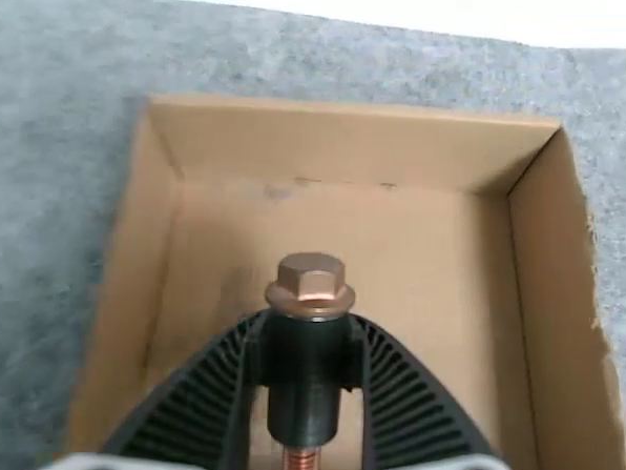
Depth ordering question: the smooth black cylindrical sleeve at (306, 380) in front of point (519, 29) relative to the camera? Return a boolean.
true
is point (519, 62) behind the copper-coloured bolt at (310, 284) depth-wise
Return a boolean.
true
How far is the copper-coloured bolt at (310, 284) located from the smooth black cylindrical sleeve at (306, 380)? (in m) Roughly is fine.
approx. 0.02 meters
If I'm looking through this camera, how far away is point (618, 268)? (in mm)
approx. 204 millimeters
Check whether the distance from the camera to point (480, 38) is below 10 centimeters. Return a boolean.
false
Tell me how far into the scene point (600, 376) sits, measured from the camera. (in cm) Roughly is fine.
approx. 14 centimeters
